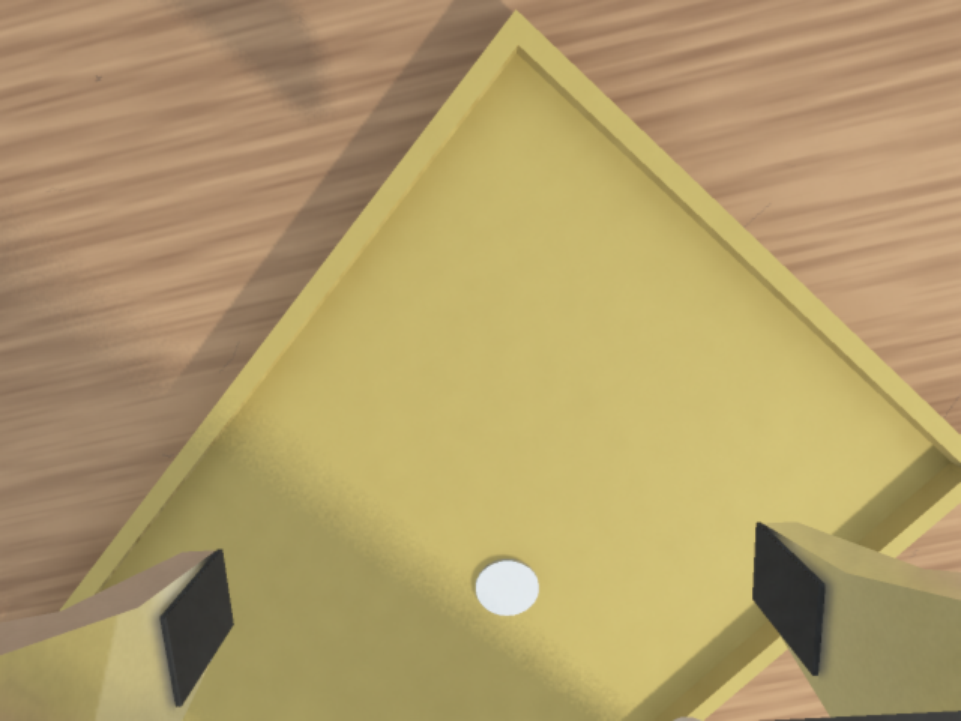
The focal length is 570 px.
How much should the hand move in the plane normal to the approach direction to point right at the coin at x=506, y=586?
Answer: Right: 0.9 cm, down: 6.5 cm.
Relative distance to fingertips: is the point at x=729, y=407 or the tray at x=532, y=430 closer?
Answer: The tray at x=532, y=430.
Depth to the coin at x=506, y=586, please.
Answer: 21.3 cm.
Determine the left-right offset of the point at x=265, y=373 from the fingertips.
Answer: Left: 7.1 cm.
Straight-line distance, gripper fingertips to the point at x=677, y=292?
Answer: 11.9 cm.
My hand camera: how far up or down to the point at x=265, y=373 from my aim?
Answer: Up: 1.9 cm.
